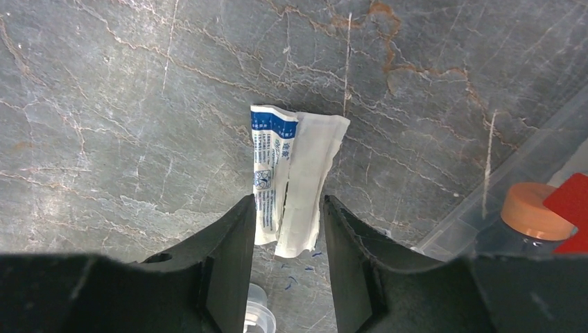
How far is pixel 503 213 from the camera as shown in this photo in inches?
6.16

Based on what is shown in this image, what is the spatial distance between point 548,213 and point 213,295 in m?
0.15

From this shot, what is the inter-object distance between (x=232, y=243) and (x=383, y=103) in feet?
0.33

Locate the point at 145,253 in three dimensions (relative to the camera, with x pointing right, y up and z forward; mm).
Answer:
(-92, -54, 187)

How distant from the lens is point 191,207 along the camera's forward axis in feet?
0.56

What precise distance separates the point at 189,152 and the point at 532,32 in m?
0.17

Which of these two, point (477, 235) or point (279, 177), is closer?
point (279, 177)

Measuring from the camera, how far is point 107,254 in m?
0.19

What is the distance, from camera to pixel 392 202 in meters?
0.17

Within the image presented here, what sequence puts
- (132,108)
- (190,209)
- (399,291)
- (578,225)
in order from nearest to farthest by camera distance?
1. (399,291)
2. (578,225)
3. (132,108)
4. (190,209)

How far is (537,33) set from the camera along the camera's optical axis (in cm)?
13.4

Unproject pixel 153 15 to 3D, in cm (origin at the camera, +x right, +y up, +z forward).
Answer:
(-5.9, 6.5, 12.7)

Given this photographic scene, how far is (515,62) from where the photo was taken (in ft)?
0.46

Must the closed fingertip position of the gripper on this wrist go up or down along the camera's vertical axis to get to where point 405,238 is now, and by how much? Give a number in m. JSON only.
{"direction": "down", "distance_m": 0.028}

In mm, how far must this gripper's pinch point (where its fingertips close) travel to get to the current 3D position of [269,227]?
30

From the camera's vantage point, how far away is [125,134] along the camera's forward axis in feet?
0.50

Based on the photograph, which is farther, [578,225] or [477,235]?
[477,235]

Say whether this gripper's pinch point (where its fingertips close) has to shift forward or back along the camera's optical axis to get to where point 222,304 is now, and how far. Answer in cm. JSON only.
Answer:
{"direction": "back", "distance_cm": 7.2}

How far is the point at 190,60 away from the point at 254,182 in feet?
0.22

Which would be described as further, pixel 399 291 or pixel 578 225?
pixel 578 225

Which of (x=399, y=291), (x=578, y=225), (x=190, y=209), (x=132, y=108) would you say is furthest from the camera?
(x=190, y=209)

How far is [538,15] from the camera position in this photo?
0.13 m

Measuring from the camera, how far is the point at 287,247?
0.558 feet

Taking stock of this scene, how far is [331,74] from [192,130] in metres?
0.07

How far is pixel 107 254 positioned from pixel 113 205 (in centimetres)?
3.9

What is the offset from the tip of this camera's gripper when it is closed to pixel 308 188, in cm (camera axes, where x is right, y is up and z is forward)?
(1.0, 0.6, 0.8)

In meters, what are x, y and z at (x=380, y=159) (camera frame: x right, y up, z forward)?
(0.047, 0.004, 0.161)
